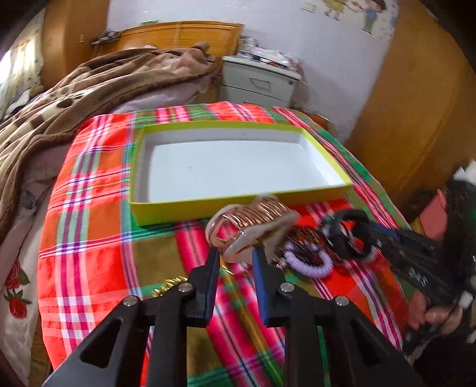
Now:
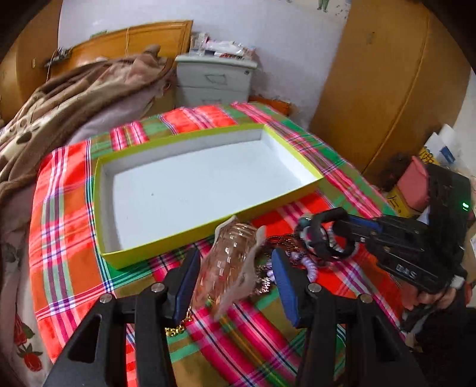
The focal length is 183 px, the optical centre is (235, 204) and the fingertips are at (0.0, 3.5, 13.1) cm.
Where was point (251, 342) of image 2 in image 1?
[258, 324]
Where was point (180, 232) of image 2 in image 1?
[210, 198]
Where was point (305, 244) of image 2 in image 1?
[326, 238]
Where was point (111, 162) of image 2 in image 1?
[154, 133]
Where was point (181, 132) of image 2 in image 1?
[224, 119]
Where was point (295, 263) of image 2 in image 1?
[313, 254]
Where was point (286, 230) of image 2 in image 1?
[310, 223]
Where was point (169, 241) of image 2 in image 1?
[197, 205]
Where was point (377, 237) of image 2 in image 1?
[395, 243]
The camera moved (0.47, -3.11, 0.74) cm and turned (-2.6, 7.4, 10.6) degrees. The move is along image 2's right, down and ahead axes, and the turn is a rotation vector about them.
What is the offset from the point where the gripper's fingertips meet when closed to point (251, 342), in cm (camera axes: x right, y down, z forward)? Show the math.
Same point in image 1: (258, 324)
Lens distortion: too large to triangulate
Estimated depth: about 12.6 cm
Right of the camera: about 1.4 cm
Down from the camera: about 12.0 cm
Offset = (right, down, depth) - fingertips = (1.4, 12.0, 12.6) - (0.0, 3.5, 13.1) = (1.4, 8.5, -0.5) cm
Between the fingers? no
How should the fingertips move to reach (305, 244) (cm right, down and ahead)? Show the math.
Same point in image 1: (326, 238)
Lens distortion: noticeable, but triangulation still works here
With the camera's turn undone = (326, 238) rotated by (2.6, -7.4, -10.6) degrees = (301, 214)
Parallax in y = 214 - 244 = -30 px
Pixels from centre = 214 - 204 = 10 px
Depth = (focal length * move down - pixels from centre * move ahead) / parallax = (183 * (-3.11) - 10 * 0.74) / (-30) = (-569.13 - 7.4) / (-30) = -576.53 / (-30) = 19.2 cm
Right of the camera: about 8.0 cm
Down from the camera: about 4.4 cm
Offset = (right, down, depth) - fingertips = (8.0, 4.4, 19.2) - (0.0, 3.5, 13.1) = (8.0, 0.9, 6.1) cm
Between the fingers? no
